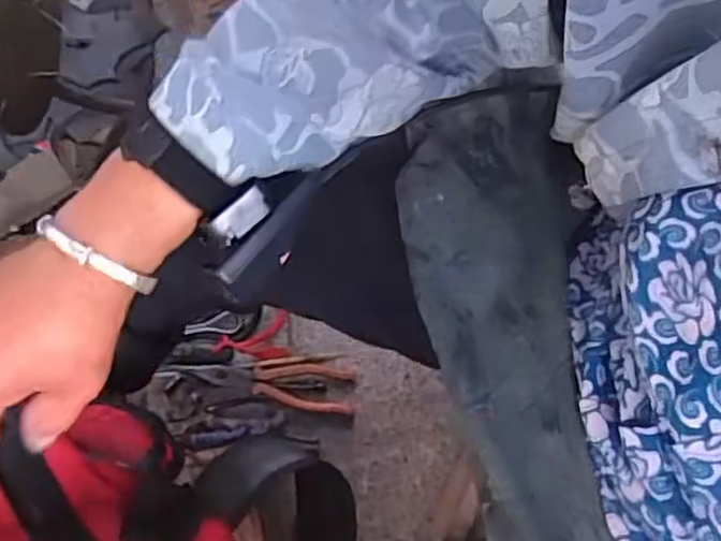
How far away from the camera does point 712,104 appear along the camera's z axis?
9.53 inches

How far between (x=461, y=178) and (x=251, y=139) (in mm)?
126

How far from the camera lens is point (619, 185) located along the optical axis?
305mm

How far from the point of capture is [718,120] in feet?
0.799

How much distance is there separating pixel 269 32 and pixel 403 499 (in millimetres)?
564

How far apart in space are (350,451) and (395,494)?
0.064 meters

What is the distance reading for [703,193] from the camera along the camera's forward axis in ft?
0.833

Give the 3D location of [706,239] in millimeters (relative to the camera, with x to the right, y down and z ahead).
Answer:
(120, -11, 253)

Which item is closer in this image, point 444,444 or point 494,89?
point 494,89

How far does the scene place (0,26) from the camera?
409 millimetres

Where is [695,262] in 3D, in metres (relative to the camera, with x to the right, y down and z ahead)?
(0.117, -0.003, 0.255)

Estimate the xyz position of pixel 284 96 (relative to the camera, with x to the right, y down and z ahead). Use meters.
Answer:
(-0.034, -0.078, 0.325)

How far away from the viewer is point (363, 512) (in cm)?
74.5

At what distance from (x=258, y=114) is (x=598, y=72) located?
0.146 metres

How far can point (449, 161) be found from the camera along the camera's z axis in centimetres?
40.0

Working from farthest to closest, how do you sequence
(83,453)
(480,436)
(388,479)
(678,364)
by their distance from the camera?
(388,479) > (83,453) > (480,436) > (678,364)

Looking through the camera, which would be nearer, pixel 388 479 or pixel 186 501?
pixel 186 501

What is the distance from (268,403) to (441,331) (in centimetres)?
43.1

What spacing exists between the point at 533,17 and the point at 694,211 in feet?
0.311

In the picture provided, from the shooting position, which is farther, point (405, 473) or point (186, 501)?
point (405, 473)

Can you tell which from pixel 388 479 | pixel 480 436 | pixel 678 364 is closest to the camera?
pixel 678 364

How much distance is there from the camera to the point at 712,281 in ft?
0.808

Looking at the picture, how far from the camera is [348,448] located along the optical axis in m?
0.770
